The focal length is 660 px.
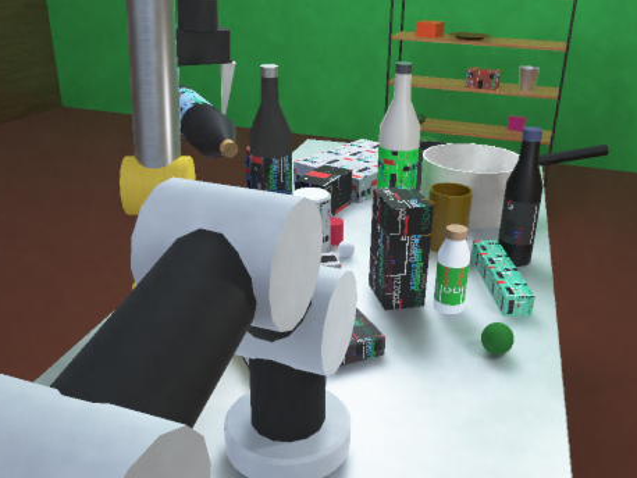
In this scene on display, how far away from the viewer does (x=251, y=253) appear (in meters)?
0.449

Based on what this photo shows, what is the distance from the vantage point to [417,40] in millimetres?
2731

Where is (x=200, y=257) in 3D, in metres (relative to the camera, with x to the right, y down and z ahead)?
(-0.077, 0.012, 0.433)

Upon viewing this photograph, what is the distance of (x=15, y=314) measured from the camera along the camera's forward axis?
2136mm

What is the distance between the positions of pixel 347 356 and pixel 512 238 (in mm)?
416

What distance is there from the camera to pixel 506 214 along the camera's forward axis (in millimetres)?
1090

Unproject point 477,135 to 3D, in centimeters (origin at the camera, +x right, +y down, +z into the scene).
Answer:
(67.9, -44.1, 278.9)

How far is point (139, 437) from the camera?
0.946 feet

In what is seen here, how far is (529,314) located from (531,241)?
0.611 feet

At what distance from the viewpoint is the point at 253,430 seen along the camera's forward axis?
26.55 inches

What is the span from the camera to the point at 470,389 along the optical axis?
79.6cm

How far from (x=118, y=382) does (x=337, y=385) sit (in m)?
0.493

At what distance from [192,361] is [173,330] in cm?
2.2

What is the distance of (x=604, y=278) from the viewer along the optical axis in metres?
2.416

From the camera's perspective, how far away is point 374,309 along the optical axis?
97.4 cm

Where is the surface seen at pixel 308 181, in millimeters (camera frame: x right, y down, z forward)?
(-20, -111, 1273)
